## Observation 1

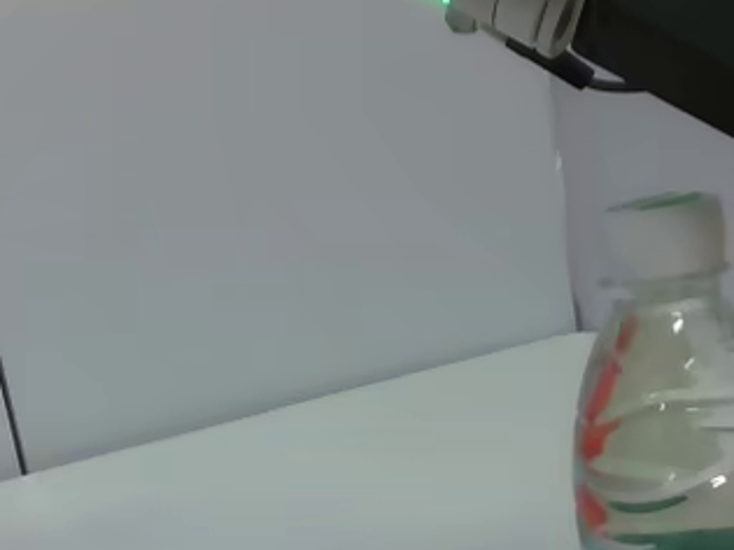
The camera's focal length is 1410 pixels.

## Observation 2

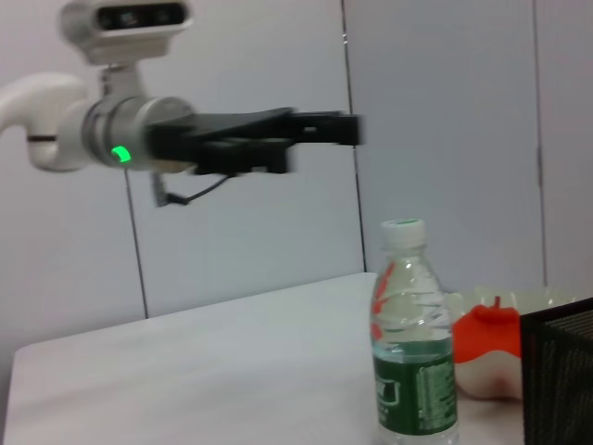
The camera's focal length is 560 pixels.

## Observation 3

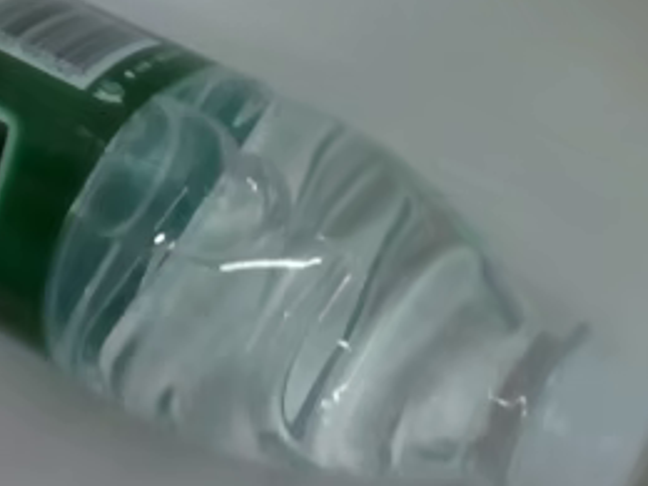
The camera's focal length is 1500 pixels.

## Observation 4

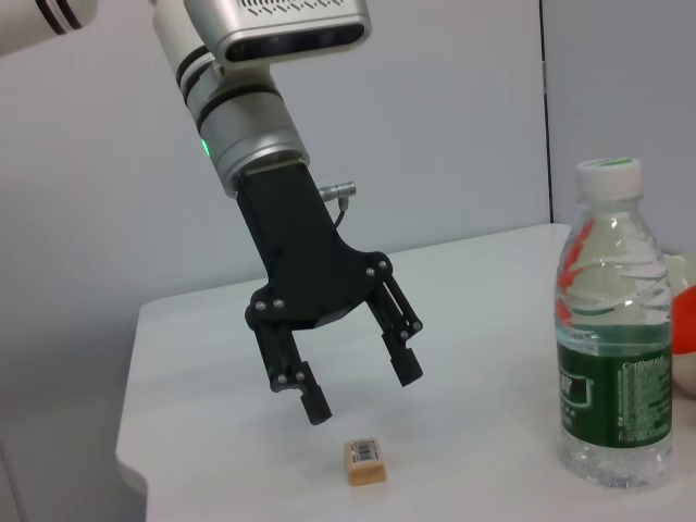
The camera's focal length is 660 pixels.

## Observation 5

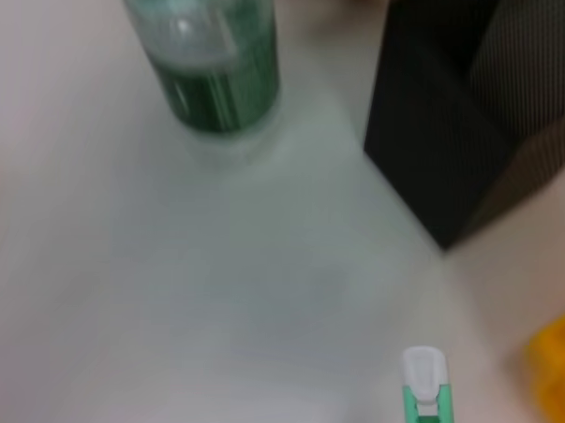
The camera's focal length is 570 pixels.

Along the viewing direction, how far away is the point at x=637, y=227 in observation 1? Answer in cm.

36.1 cm or so.

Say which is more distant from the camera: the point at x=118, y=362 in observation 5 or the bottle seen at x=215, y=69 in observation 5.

I think the point at x=118, y=362 in observation 5.

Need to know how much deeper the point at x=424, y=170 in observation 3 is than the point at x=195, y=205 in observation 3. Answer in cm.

by 5.9 cm

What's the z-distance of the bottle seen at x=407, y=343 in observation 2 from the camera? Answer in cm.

Approximately 40.5 cm.

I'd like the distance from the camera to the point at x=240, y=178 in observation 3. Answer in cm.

Its depth is about 24.5 cm.

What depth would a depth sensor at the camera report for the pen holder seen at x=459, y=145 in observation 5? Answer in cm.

Close to 22.5 cm.

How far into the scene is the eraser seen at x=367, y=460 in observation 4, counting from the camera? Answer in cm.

40.7 cm from the camera.

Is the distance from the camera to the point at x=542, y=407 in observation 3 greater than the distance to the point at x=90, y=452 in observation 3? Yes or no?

No

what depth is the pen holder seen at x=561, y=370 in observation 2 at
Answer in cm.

That's 35.8 cm.

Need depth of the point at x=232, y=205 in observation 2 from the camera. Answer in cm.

The point at x=232, y=205 in observation 2 sits about 94.7 cm away.

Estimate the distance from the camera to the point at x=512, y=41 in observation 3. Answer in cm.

Approximately 31.2 cm.

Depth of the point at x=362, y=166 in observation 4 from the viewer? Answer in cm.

Estimated at 89.8 cm.

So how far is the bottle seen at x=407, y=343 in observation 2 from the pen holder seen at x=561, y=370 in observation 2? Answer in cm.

Best guess: 10.0 cm.

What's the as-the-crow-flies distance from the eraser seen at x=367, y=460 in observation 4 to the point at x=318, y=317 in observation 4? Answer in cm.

Around 10.2 cm, point to point.

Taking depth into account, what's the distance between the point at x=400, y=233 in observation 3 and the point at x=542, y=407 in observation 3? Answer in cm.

Somewhere around 3.6 cm.

